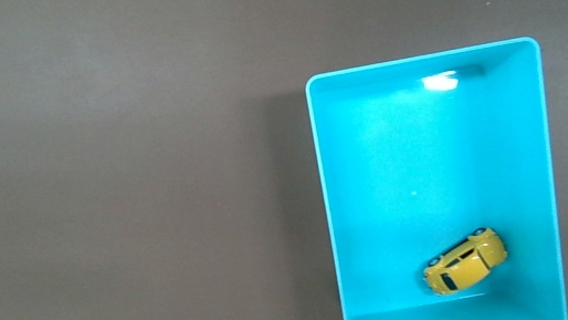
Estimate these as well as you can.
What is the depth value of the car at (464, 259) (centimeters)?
The depth is 52.0 cm.
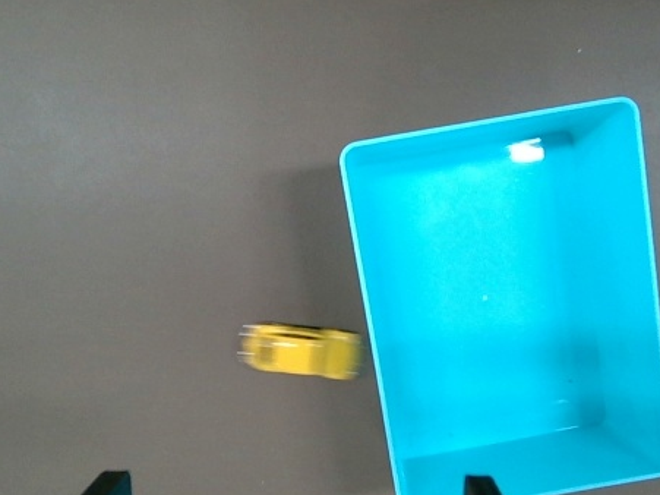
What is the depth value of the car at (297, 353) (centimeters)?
The depth is 53.0 cm.
